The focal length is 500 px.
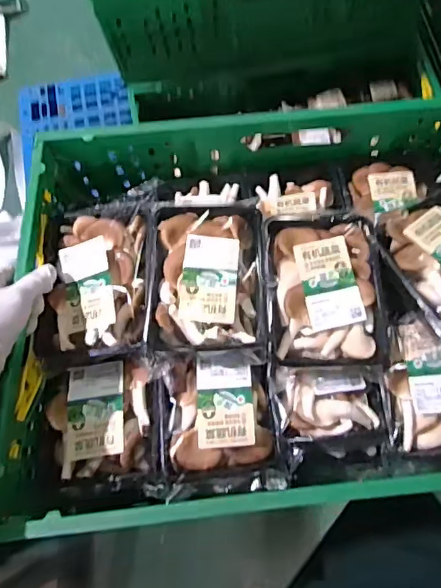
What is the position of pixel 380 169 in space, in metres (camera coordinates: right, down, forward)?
(0.205, -0.164, 0.603)

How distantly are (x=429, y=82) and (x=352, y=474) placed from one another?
0.737m

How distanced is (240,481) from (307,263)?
22.6 cm

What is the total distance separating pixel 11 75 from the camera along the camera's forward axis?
5.392 feet

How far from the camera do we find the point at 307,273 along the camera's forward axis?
51.3 cm

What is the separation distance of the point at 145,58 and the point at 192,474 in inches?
27.67

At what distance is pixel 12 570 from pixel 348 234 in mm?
968

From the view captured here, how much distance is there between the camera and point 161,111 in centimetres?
99.9

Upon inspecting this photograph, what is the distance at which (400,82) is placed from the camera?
0.967 meters

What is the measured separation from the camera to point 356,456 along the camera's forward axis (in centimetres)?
58.5

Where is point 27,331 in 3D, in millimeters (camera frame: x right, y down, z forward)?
(-184, 28, 513)

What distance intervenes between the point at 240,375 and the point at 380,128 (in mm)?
341

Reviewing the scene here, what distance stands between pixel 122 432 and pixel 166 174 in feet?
1.002

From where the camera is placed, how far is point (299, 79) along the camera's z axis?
0.963m

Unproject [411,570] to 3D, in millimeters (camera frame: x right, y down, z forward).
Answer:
(238, 326, 657)

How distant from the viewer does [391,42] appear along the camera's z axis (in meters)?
0.910

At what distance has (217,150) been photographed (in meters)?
0.596

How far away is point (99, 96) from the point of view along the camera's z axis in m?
1.416
